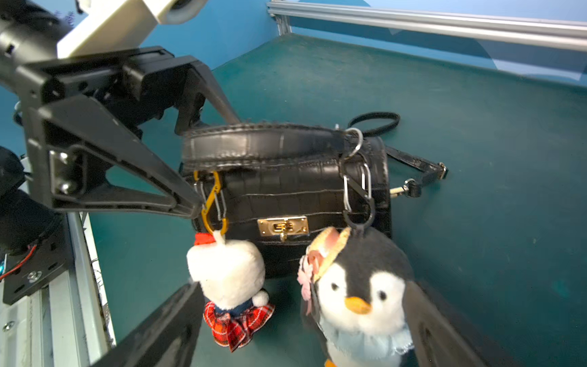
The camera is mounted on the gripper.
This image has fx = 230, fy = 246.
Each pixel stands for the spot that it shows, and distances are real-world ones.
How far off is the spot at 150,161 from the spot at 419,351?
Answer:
Looks like 16.0 cm.
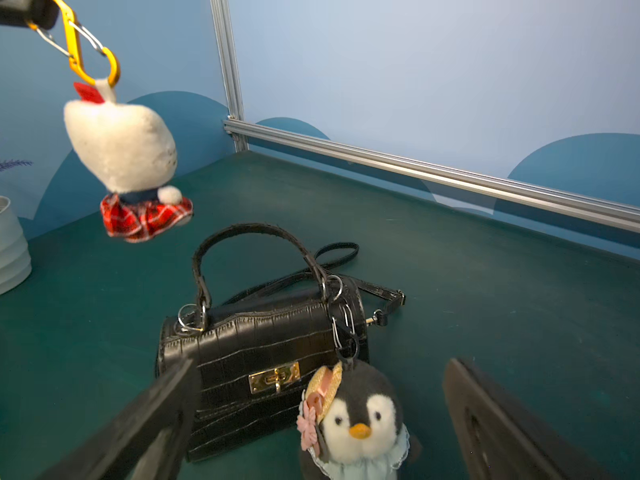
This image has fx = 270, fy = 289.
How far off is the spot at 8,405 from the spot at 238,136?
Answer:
Looks like 80.0 cm.
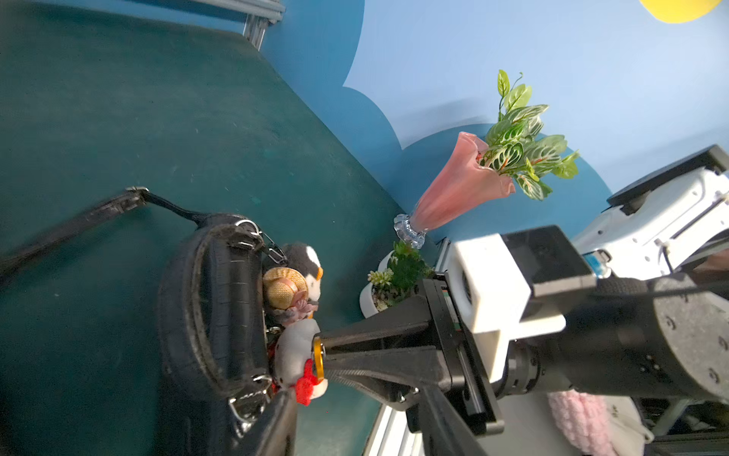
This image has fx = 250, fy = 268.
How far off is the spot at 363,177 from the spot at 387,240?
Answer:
Looks like 15.5 cm.
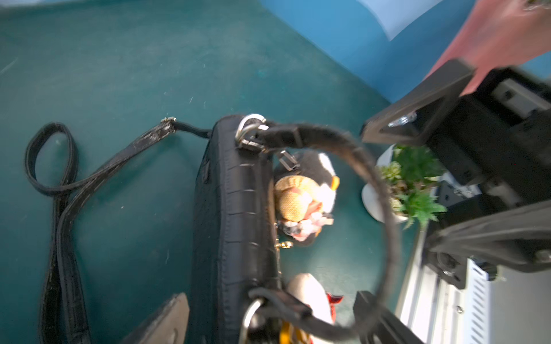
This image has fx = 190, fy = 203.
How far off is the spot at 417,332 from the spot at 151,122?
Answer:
Looks like 43.1 cm.
